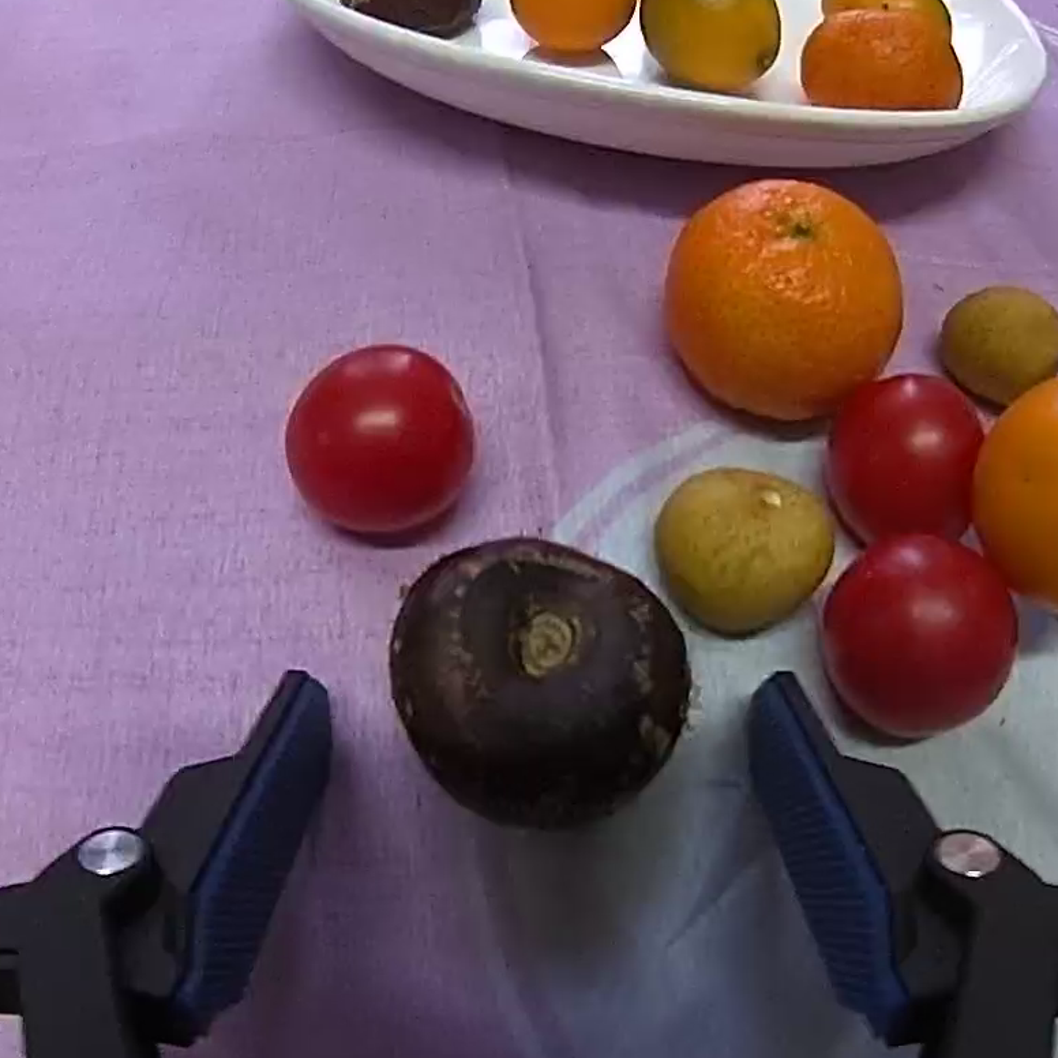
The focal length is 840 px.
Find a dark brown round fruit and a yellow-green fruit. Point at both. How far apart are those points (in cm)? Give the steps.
Dark brown round fruit: at (540, 683), depth: about 10.9 cm
Yellow-green fruit: at (745, 550), depth: about 11.9 cm
Difference across the image: about 3.4 cm
Depth difference = 11.9 - 10.9 = 1.0 cm
Total distance = sqrt(difference across the image^2 + depth difference^2) = sqrt(3.4^2 + 1.0^2) = 3.5 cm
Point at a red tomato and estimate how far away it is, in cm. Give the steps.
Pixel: (381, 441)
Opposite edges: (302, 497), (460, 388)
Apparent size = sqrt((460 - 302)^2 + (497 - 388)^2) = 192 px
Physical size: about 3.1 cm
Distance = focal length * physical size / apparent size = 840 * 3.1 / 192 = 13.6 cm
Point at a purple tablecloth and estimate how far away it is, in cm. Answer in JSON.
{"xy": [6, 349], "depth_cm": 15.8}
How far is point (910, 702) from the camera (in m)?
0.110
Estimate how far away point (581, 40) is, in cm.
21.0
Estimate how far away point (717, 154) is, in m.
0.178
